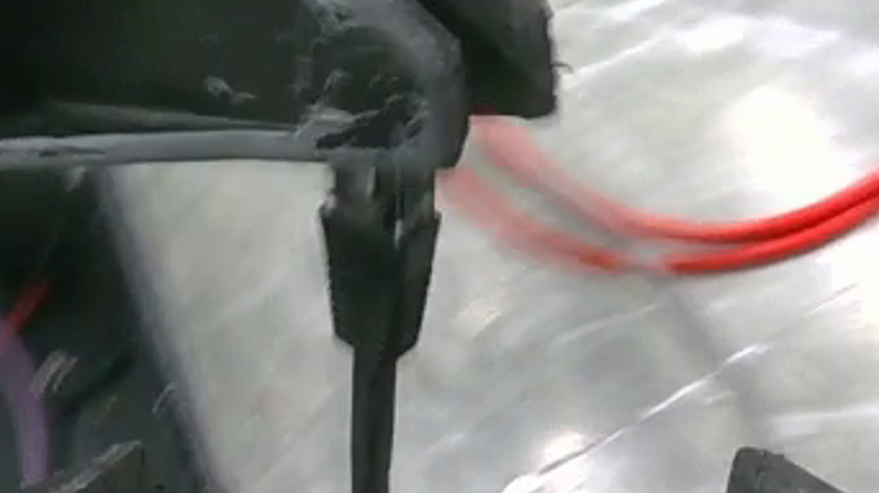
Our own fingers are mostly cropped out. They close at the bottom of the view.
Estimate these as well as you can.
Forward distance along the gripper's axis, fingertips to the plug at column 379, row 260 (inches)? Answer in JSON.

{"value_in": 0.4}

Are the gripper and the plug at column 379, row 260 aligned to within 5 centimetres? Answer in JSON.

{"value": true}

